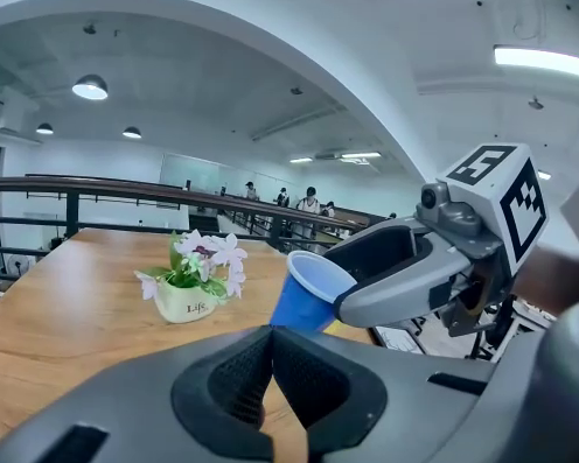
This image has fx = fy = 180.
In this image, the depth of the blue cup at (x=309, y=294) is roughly 0.12 metres.
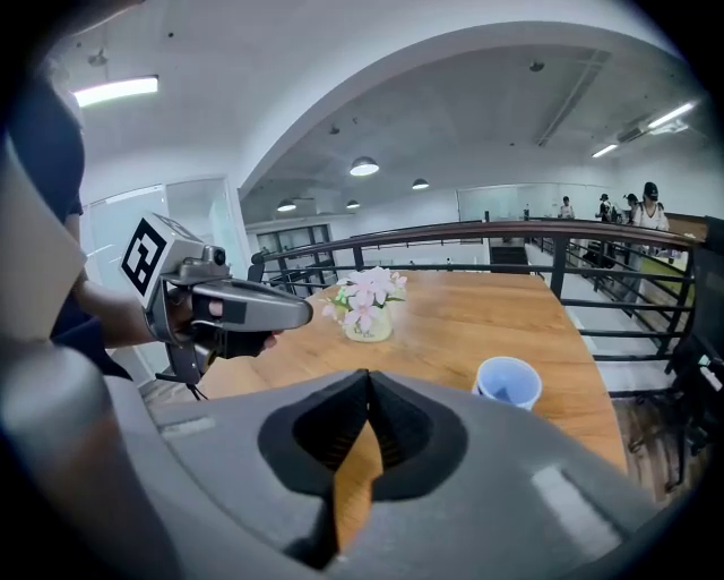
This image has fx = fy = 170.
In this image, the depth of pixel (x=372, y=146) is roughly 3.64 metres.
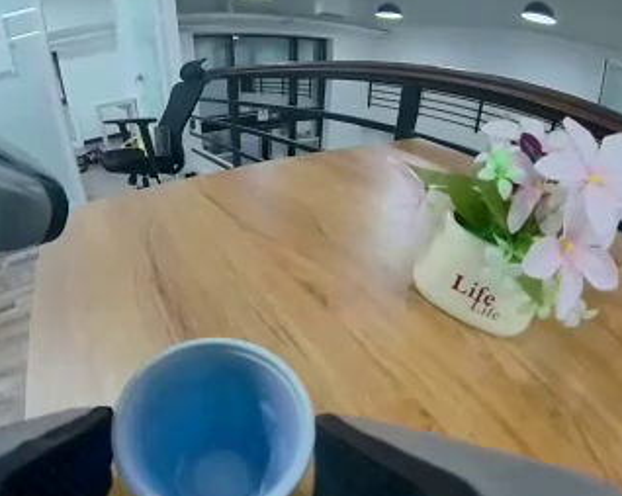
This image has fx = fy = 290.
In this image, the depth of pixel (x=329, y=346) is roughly 0.24 metres.
